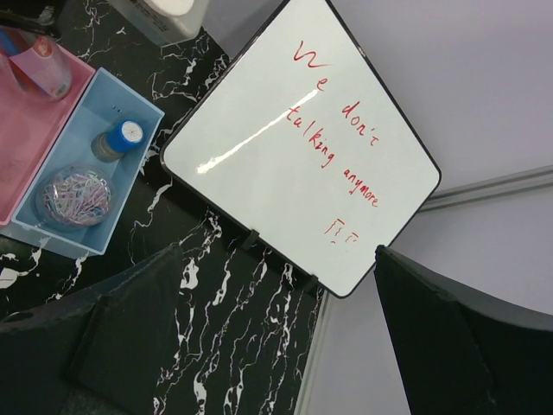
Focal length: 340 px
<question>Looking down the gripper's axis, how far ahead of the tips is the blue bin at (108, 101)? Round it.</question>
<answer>Around 24 cm to go.</answer>
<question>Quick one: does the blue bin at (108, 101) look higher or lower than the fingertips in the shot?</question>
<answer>In the shot, the blue bin at (108, 101) appears higher than the fingertips.</answer>
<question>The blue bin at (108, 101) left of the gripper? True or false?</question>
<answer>true</answer>
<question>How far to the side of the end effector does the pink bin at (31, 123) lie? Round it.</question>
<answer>Best guess: 25 cm left.</answer>
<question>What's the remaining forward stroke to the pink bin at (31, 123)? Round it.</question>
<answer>21 cm forward.</answer>
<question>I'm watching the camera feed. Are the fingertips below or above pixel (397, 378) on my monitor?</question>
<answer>In the picture, the fingertips are above pixel (397, 378).</answer>
